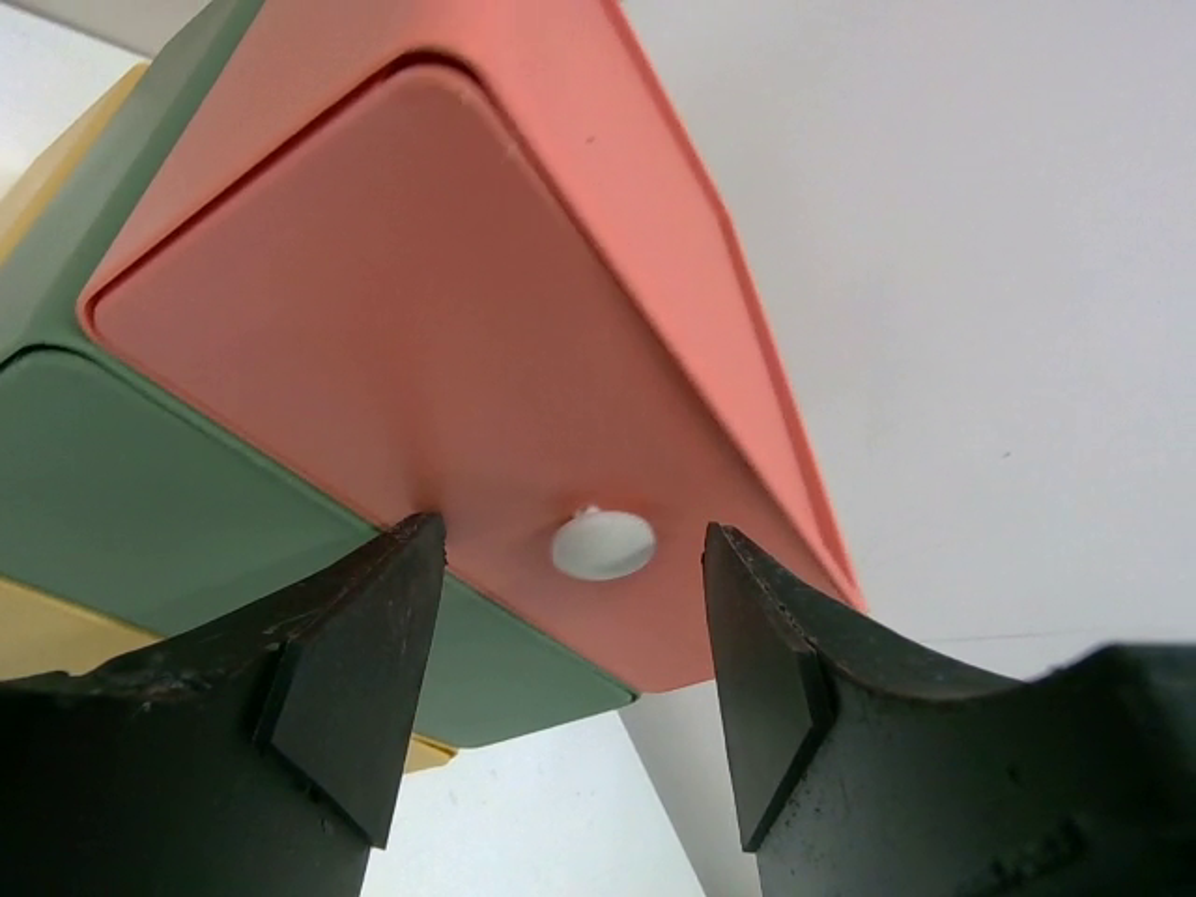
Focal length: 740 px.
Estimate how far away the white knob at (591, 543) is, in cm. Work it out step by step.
Real size: about 2.2 cm
Edge pixels: (553, 536), (652, 556)
Size in pixels = sqrt((652 - 553)^2 + (556 - 536)^2) = 101 px
Depth = focal length * real size / size in pixels = 740 * 2.2 / 101 = 16.1 cm
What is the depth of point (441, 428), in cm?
12.7
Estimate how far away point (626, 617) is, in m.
0.19
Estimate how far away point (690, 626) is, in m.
0.19
